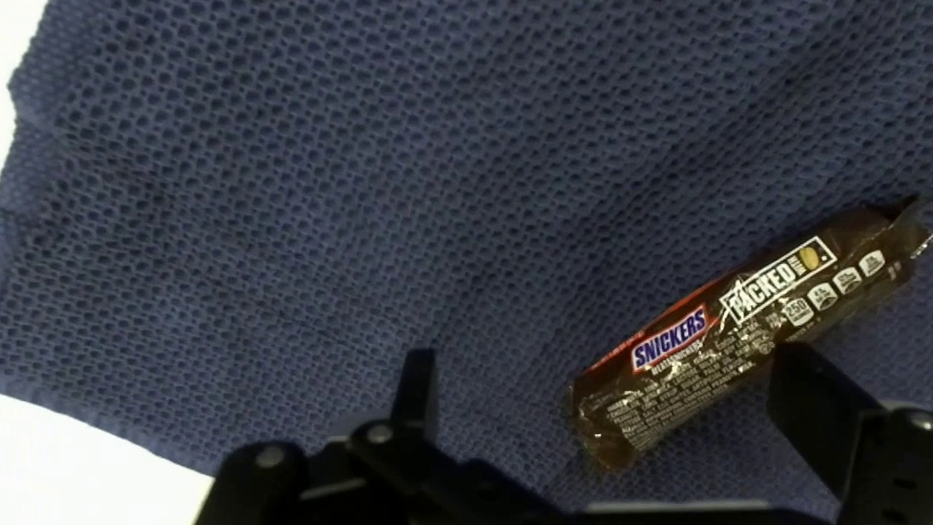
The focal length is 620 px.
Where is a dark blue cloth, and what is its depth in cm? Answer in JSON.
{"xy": [329, 184], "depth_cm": 20.6}
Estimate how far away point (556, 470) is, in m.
0.256
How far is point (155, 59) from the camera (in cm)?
18.7
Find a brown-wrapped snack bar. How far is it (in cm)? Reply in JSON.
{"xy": [775, 303], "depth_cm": 20.3}
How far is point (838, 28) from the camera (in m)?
0.181
